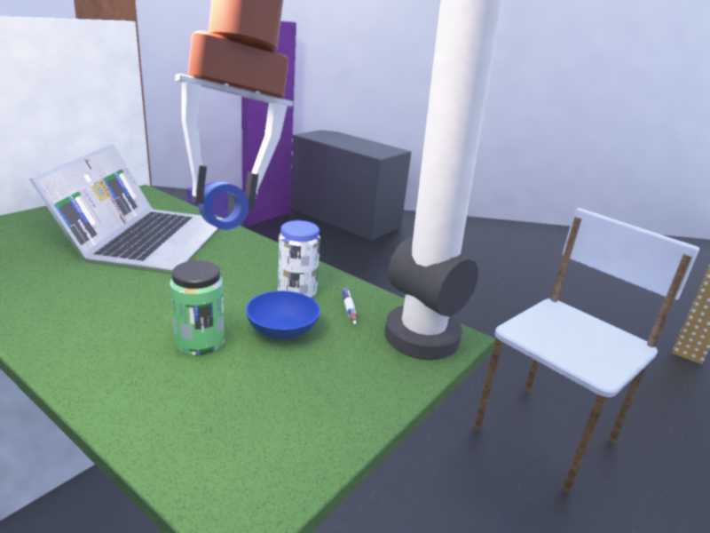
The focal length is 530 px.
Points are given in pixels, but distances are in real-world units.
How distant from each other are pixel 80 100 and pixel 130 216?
341 mm

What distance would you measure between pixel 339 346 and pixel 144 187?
3.063 feet

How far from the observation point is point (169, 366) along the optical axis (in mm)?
827

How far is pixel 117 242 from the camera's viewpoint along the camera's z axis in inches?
46.29

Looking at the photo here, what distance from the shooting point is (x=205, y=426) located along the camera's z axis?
72.0cm

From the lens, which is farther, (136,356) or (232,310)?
(232,310)

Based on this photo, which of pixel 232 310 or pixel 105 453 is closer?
pixel 105 453

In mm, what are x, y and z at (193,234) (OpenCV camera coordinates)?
(-386, -77, 1250)

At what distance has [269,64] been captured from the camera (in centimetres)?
54.8

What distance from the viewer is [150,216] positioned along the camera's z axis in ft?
4.332

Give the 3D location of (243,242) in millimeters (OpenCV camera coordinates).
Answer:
(-268, -59, 1263)

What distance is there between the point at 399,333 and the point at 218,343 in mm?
305

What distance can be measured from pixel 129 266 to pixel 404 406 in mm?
658

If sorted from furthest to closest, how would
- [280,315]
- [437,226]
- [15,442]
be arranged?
[15,442], [280,315], [437,226]

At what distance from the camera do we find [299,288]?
1.022 metres

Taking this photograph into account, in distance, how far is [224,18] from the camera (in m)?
0.511

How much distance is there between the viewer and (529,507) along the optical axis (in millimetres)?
1768
